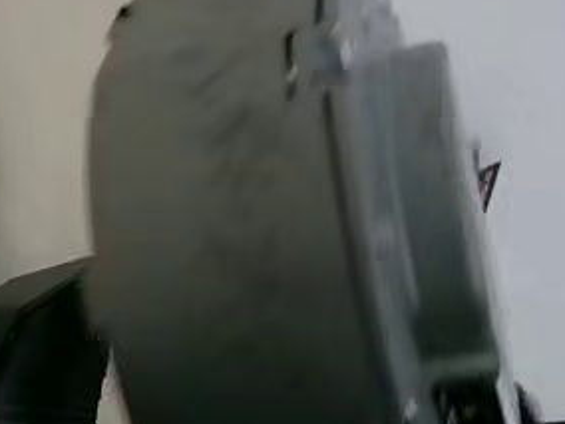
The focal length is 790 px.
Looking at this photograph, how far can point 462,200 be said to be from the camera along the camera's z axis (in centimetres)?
7.9

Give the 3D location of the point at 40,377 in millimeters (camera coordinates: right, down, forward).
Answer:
(-23, 16, 76)

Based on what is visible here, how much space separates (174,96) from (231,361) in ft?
0.082

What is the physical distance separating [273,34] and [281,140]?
1.2 cm

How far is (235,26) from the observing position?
7.7 centimetres

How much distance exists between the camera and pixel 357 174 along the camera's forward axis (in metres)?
0.067

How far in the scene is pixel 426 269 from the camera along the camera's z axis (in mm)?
77

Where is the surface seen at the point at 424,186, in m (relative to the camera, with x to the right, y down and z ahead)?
(0.014, -0.003, 0.079)

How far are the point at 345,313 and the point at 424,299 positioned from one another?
1.3cm

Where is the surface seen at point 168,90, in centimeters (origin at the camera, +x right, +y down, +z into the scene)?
(-1.1, -1.1, 7.5)

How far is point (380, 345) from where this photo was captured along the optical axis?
68 mm

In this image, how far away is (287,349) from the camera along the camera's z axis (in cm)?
6.9

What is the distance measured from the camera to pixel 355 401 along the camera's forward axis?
68mm

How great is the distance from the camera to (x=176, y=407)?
7.3 cm

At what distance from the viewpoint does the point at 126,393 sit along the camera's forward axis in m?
0.075
